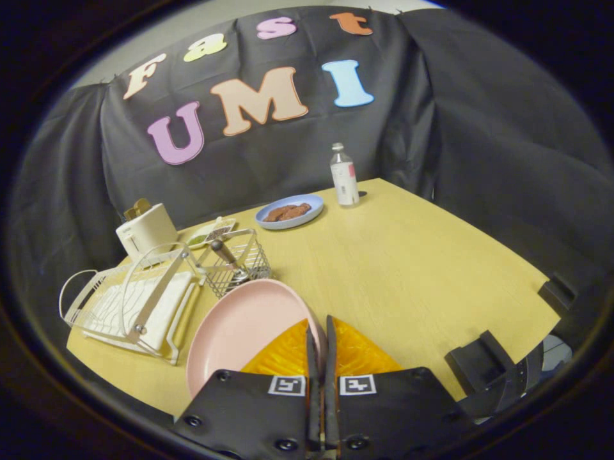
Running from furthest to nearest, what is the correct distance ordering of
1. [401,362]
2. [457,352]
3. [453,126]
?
1. [453,126]
2. [401,362]
3. [457,352]

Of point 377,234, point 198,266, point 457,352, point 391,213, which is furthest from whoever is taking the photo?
point 391,213

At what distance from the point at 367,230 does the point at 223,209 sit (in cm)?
73.0

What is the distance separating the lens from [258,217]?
0.64 metres

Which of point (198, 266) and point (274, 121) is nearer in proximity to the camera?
point (198, 266)

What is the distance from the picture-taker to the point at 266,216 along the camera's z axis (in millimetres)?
661

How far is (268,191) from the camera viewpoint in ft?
3.01

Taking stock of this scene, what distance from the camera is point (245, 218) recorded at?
73.3cm

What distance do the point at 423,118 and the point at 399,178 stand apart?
373mm

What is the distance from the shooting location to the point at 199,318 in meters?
0.31

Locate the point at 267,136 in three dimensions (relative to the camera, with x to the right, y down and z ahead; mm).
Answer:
(-175, -457, 799)

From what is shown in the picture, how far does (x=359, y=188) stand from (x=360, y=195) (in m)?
0.09

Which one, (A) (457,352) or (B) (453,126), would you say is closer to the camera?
(A) (457,352)

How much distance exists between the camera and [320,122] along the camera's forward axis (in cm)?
77.9

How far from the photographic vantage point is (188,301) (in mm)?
351

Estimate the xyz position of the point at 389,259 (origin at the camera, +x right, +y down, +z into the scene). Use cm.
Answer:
(14.3, 5.8, 34.3)

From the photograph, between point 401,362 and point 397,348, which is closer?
point 401,362

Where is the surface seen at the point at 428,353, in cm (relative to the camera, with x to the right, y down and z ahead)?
(13.1, 15.5, 16.1)

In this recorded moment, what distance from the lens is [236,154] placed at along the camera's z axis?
826mm

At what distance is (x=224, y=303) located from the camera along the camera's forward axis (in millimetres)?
234

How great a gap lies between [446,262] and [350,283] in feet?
0.56

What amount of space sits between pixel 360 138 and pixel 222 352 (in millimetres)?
921

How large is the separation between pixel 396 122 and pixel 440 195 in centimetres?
45.7
